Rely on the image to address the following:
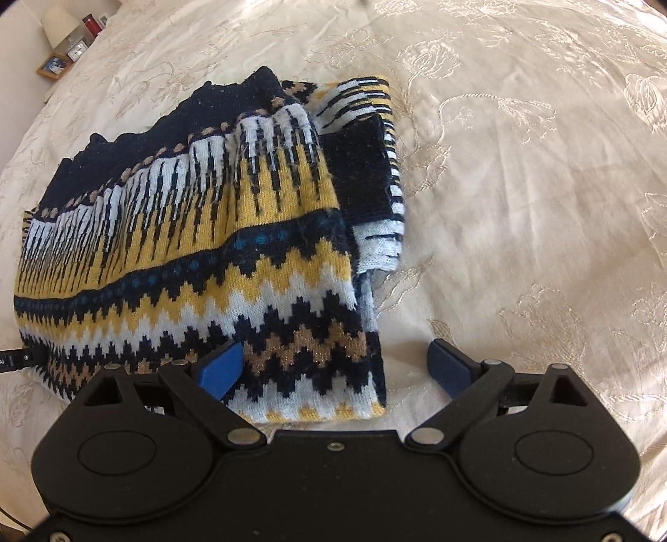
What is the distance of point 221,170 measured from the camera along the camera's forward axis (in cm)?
18.4

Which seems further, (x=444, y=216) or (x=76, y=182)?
(x=76, y=182)

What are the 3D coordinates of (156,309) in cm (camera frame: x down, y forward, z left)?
(2.3, 16.1, 10.7)

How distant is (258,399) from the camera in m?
0.139

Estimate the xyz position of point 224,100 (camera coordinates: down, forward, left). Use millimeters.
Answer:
(-143, 219, 94)

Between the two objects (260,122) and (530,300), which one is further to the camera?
(260,122)

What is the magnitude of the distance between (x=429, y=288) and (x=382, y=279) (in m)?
0.024

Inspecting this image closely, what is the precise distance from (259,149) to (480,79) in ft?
0.555

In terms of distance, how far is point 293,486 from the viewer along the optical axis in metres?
0.043

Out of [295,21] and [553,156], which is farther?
[295,21]

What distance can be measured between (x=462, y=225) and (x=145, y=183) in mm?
213

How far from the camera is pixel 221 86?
23.4 centimetres

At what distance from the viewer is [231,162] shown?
182mm

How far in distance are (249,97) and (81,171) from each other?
8.55 inches

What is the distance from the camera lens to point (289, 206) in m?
0.161

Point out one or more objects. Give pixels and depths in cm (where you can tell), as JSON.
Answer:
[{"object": "lamp", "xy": [60, 25]}, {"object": "folded sleeve", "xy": [367, 166], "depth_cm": 16.4}]

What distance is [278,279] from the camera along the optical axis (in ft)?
0.497

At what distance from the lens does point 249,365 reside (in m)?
0.144
